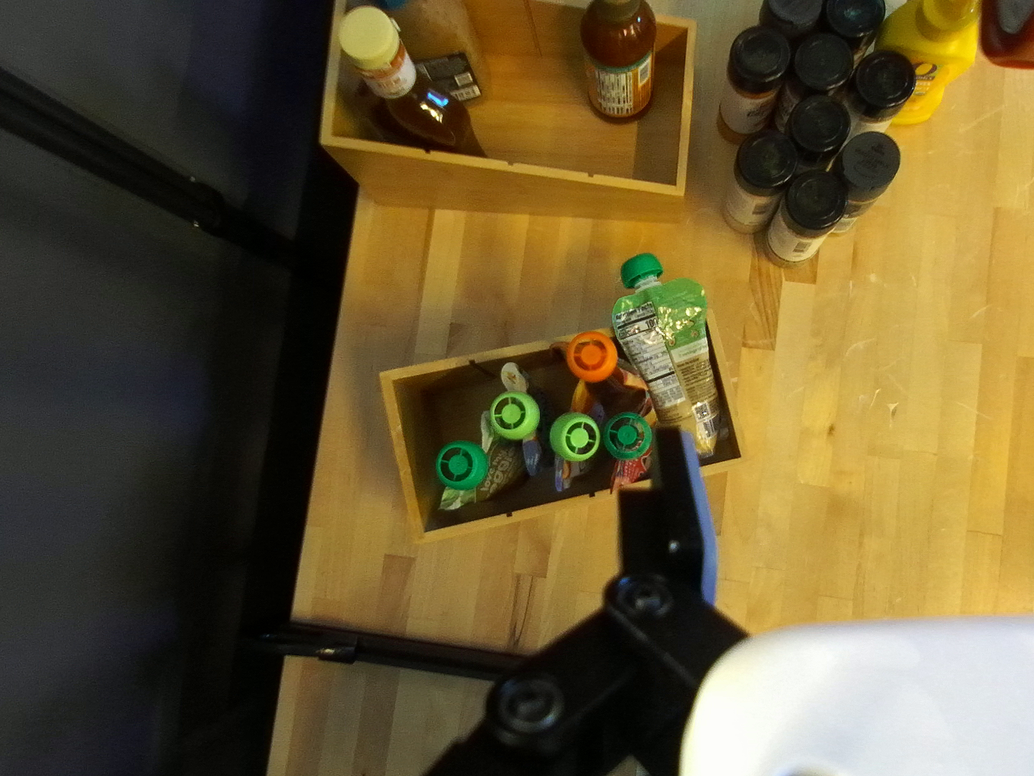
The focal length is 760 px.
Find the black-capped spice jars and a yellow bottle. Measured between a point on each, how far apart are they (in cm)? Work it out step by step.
Black-capped spice jars: at (820, 130), depth: about 55.1 cm
Yellow bottle: at (933, 59), depth: about 55.4 cm
Offset in the image plane: about 9.8 cm
Depth offset = 55.4 - 55.1 = 0.3 cm
Distance = sqrt(offset in the image plane^2 + depth offset^2) = sqrt(9.8^2 + 0.3^2) = 9.8 cm
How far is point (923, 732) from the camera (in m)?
0.070
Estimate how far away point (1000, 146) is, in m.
0.648
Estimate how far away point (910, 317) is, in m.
0.640
